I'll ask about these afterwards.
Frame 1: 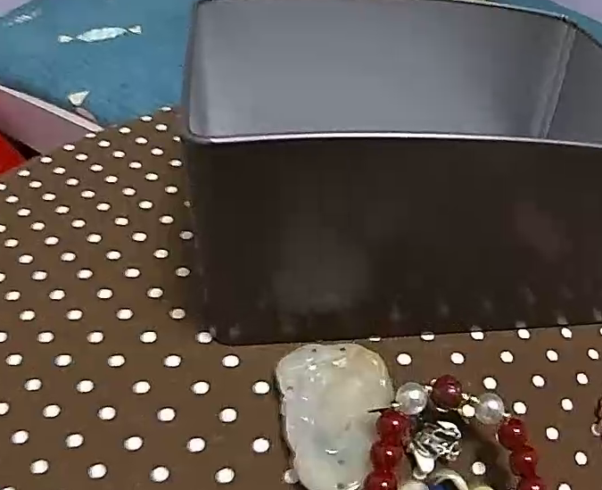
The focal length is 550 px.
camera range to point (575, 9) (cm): 129.2
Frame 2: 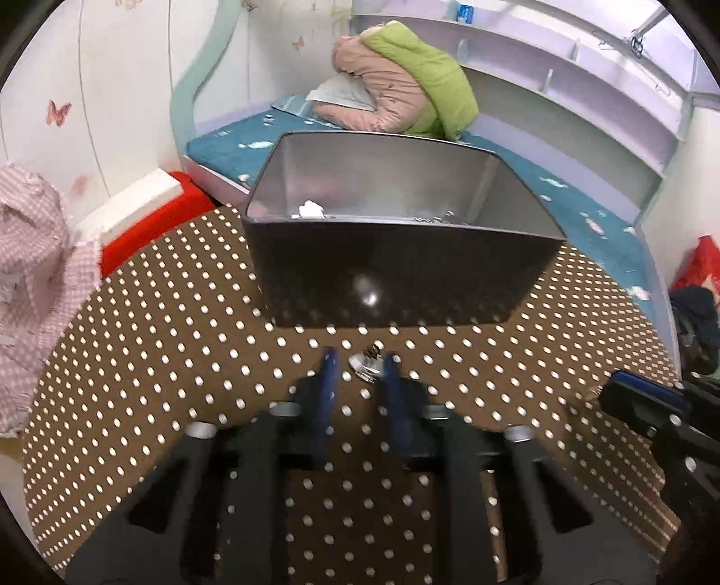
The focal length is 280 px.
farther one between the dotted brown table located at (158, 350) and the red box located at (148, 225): red box
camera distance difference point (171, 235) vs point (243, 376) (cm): 5.8
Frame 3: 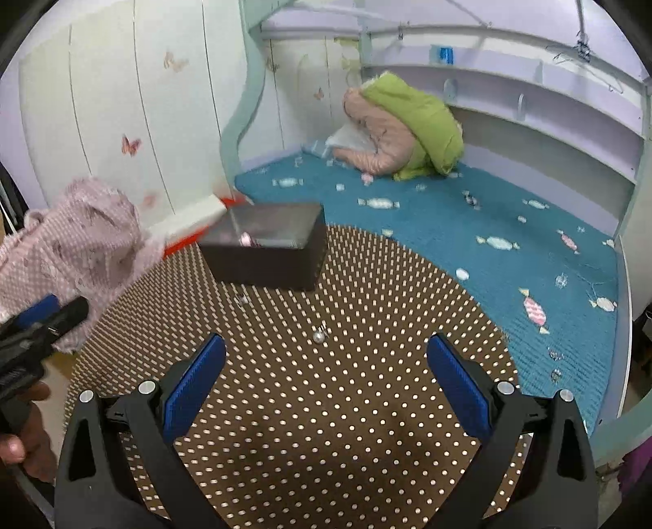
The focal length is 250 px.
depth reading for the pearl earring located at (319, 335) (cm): 24.1
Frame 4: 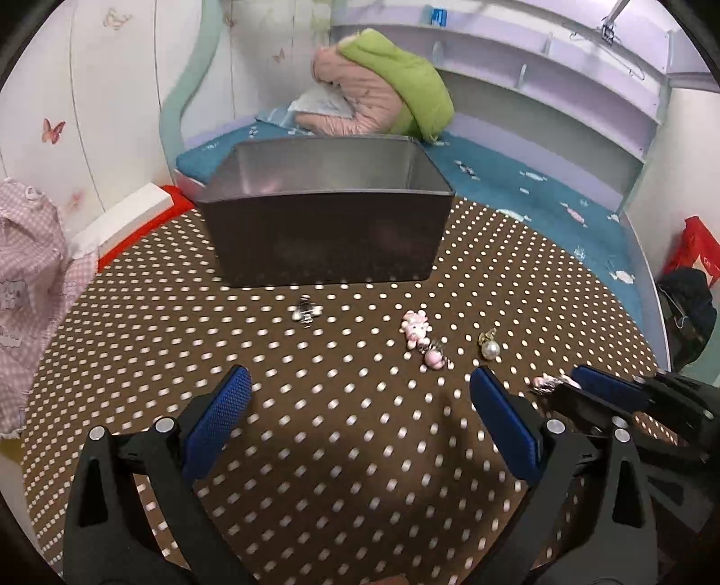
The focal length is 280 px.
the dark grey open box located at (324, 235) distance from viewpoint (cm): 15.1
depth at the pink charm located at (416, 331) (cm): 15.4
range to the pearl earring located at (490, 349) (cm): 14.6
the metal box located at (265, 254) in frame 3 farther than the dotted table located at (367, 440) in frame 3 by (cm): 10.3
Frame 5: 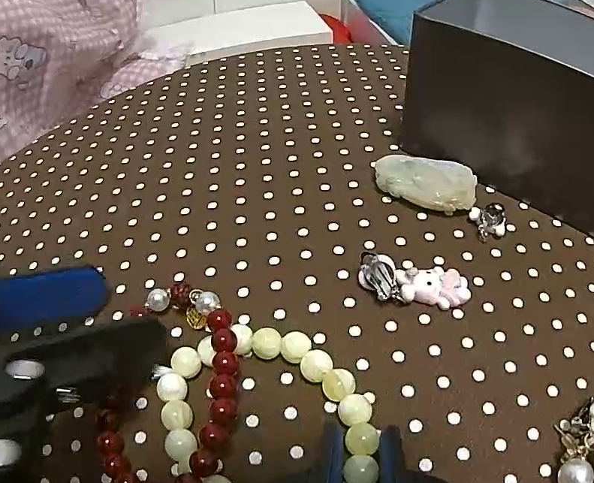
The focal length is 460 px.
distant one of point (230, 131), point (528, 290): point (230, 131)
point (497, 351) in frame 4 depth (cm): 14.5
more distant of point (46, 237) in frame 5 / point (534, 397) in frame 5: point (46, 237) in frame 5
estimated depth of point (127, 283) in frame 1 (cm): 17.0
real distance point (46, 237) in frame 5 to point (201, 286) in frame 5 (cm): 8.8
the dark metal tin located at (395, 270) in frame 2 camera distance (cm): 11.1
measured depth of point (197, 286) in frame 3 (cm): 32.4
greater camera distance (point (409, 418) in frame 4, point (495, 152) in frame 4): point (495, 152) in frame 4
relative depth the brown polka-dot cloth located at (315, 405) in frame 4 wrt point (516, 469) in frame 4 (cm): 6.7
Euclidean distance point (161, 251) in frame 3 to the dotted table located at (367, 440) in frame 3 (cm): 121.9
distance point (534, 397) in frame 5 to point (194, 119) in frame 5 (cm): 21.2
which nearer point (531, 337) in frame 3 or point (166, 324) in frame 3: point (166, 324) in frame 3
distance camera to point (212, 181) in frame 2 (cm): 88.3
